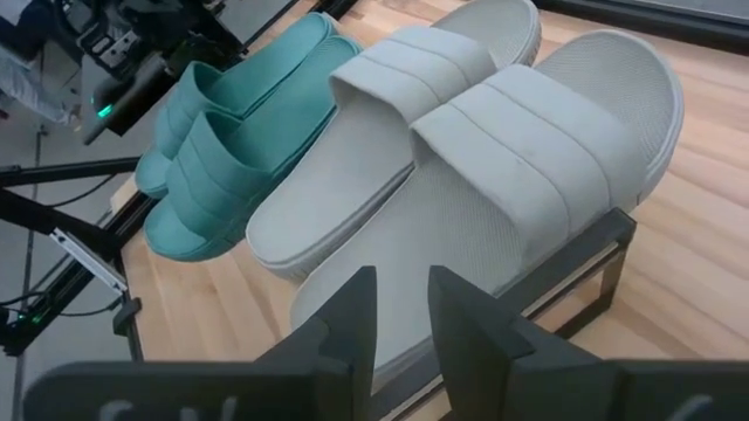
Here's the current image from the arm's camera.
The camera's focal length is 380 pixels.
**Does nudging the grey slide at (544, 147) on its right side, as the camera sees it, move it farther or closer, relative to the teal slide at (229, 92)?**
closer

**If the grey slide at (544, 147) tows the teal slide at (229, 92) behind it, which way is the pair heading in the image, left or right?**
right

